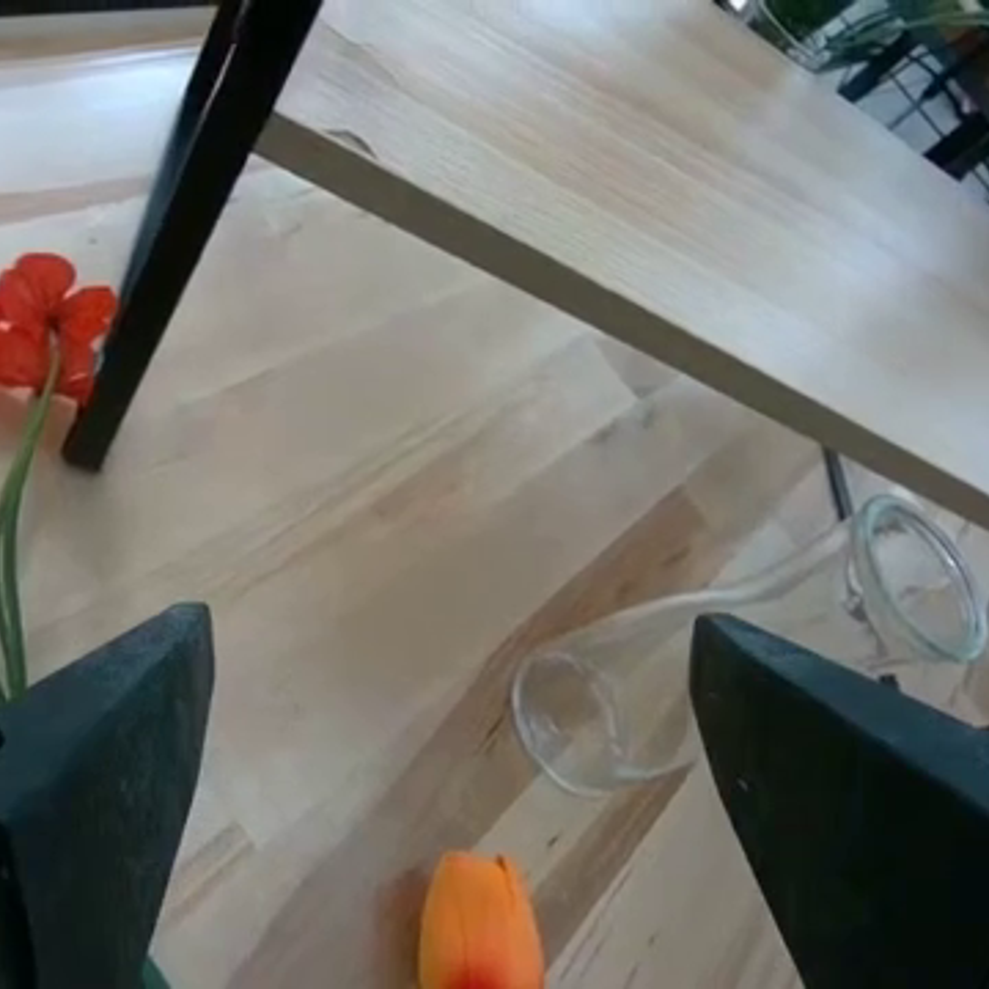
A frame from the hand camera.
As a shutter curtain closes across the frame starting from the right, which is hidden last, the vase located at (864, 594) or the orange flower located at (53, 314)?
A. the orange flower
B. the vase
A.

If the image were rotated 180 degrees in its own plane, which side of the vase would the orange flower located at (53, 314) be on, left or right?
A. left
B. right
B.

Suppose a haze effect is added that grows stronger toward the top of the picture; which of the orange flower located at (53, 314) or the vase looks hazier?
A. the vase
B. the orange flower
B.

